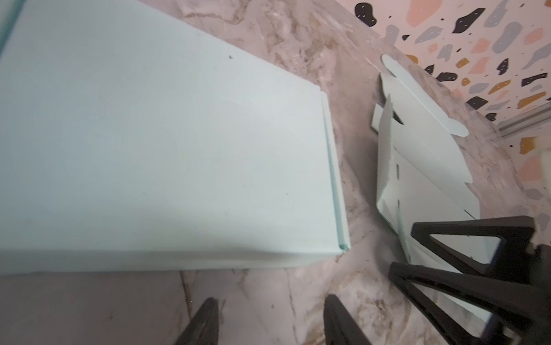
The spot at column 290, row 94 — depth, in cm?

14.1 centimeters

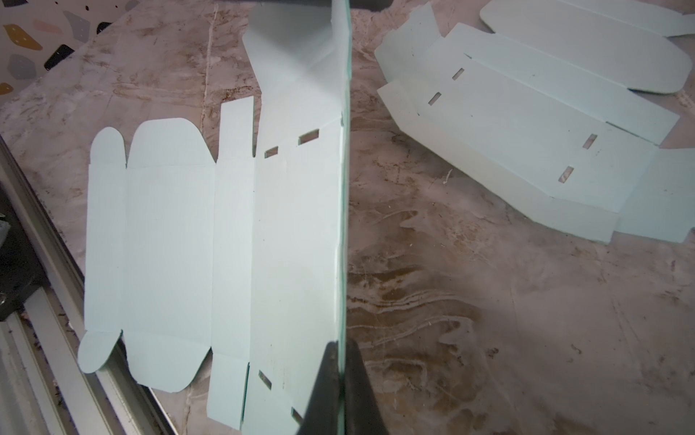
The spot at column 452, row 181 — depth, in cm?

23.8 centimeters

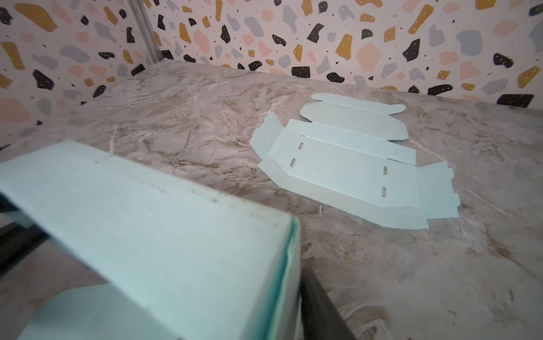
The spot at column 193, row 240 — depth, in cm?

6.0 centimeters

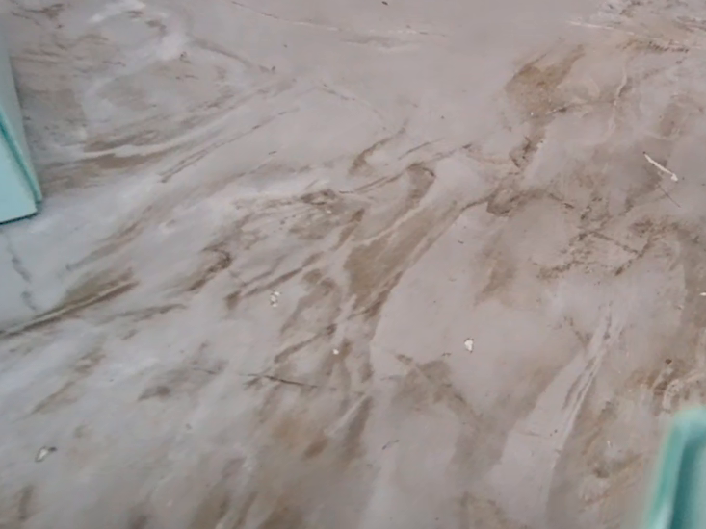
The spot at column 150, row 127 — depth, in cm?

28.1 centimeters

